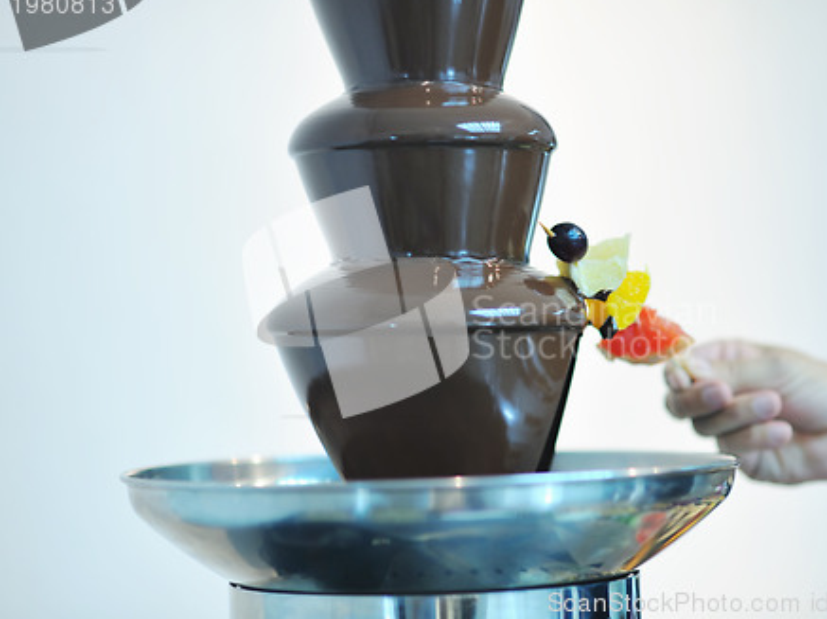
(1) So how long's the stainless steel bowl in mm? No need to be exact. Tell me briefly.
Solution: About 300 millimetres.
(2) Looking at the picture, what's the actual width of the yellow fruit piece at <598, 265> in mm? No need to be exact. Answer in a sentence.
Solution: It measures about 39 millimetres.
(3) What's the red fruit piece at <648, 339>'s width in mm? No need to be exact. Tell me briefly.
Solution: 39 millimetres, roughly.
(4) Report the longest visible dimension of the red fruit piece at <648, 339>. [mm] No need to be exact. Tell me briefly.
Solution: Probably 62 millimetres.
